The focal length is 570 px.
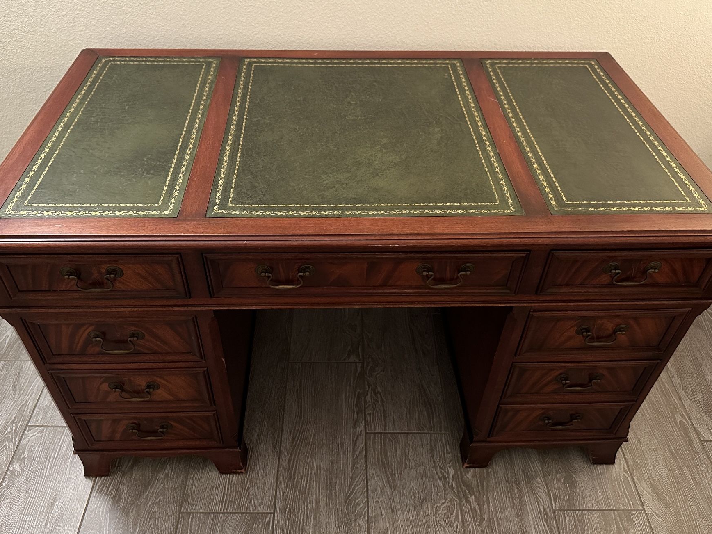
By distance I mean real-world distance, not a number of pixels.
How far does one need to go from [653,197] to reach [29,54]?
1557 millimetres

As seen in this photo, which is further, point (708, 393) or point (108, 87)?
point (708, 393)

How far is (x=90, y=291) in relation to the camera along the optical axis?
3.48ft

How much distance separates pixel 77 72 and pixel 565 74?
1.18 meters

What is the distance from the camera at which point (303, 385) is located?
172 centimetres

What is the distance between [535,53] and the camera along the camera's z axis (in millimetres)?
1486

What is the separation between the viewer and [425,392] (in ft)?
5.61

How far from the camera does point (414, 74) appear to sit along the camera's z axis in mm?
1396

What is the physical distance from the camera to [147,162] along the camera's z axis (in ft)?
3.68

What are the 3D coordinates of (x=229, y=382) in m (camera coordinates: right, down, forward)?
(-0.30, 0.27, 1.36)

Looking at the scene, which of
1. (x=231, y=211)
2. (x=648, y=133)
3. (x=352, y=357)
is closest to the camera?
(x=231, y=211)

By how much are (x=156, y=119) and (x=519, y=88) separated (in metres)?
0.83

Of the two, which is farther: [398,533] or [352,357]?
[352,357]

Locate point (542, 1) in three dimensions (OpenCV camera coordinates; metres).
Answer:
(0.48, -0.68, 1.46)

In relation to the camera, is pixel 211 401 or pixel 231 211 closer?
pixel 231 211

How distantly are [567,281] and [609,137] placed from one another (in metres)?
0.36

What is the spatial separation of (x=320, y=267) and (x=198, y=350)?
36 cm

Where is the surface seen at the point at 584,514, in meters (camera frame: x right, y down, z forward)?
(0.58, 0.63, 1.47)

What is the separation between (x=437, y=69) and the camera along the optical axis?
141 centimetres

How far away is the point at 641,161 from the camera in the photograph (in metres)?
1.17

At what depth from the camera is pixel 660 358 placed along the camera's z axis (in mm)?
1279

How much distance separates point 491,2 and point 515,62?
0.17m

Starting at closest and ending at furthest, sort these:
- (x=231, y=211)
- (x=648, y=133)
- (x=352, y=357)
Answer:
(x=231, y=211), (x=648, y=133), (x=352, y=357)
